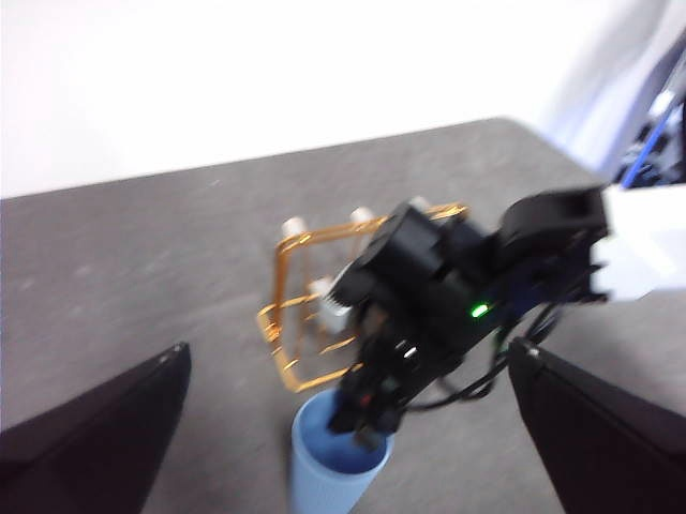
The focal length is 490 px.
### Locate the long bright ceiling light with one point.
I can't tell, because I don't see any long bright ceiling light.

### What's the depth to the surface at column 269, row 422? Tell me briefly.
517 mm or so.

### Find an upright cup. Give the pixel, then the depth in mm.
column 332, row 477, 376 mm

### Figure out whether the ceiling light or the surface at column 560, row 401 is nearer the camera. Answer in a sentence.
No ceiling light in view, so I can't say.

### How far is the surface at column 183, row 338 located from the surface at column 386, row 36? Answer in a sentence.
It's about 630 mm.

